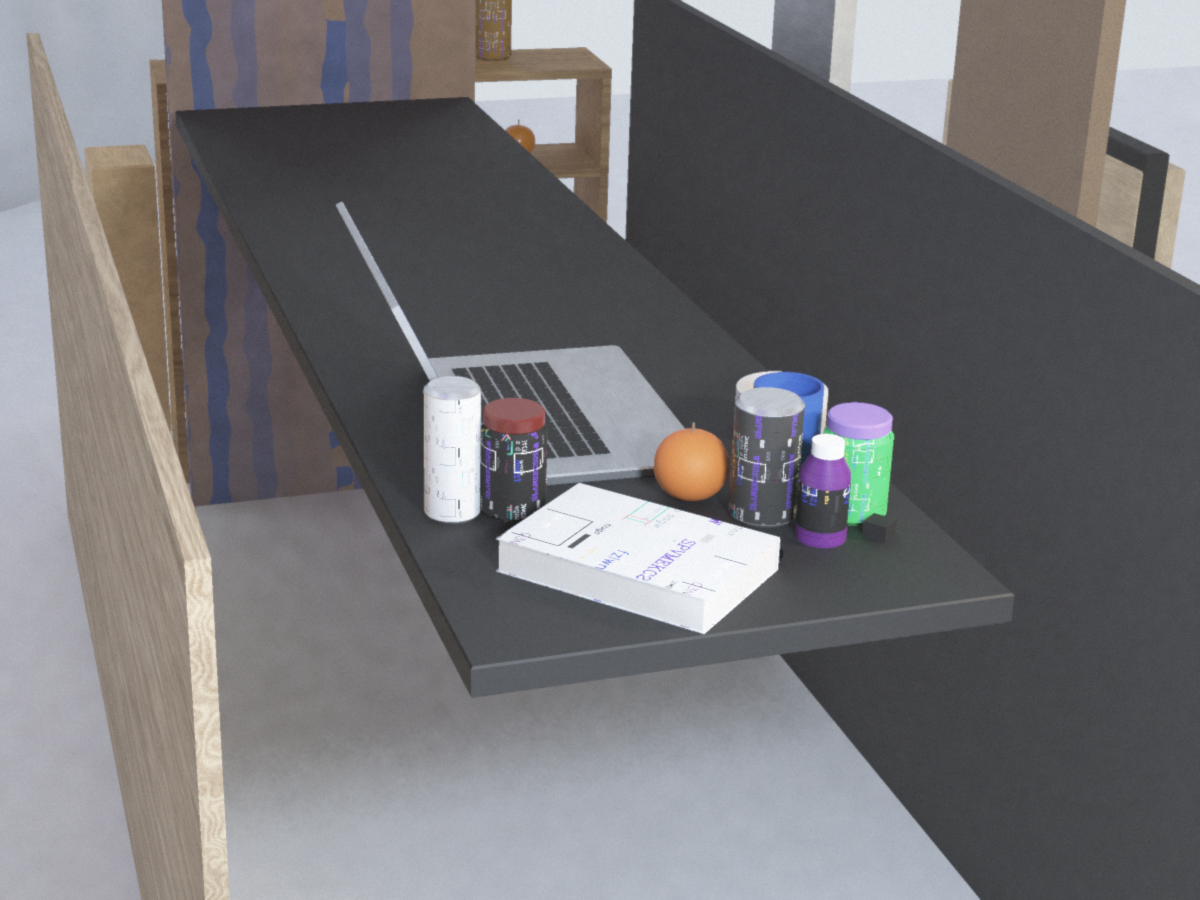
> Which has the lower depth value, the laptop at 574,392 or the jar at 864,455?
The jar.
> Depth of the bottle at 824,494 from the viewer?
1.84m.
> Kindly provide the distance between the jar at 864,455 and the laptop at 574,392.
0.41m.
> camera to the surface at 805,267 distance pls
2.91m.
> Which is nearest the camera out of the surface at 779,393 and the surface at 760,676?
The surface at 779,393.
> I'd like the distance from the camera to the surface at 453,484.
1.87m.
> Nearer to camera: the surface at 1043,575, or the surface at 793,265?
The surface at 1043,575.
